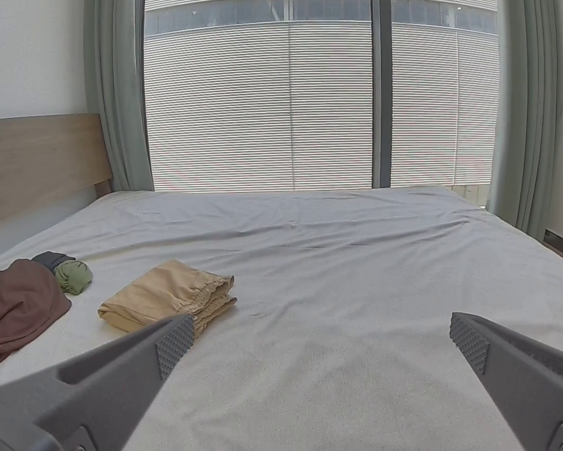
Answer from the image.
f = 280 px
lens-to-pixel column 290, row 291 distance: 65cm.
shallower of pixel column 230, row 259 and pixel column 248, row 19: Pixel column 230, row 259.
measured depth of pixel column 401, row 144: 139cm.
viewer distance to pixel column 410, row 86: 127cm.
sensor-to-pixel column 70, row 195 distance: 125cm.
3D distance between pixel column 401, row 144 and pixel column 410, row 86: 33cm.
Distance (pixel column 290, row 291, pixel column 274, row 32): 139cm.
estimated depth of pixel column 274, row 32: 131cm.
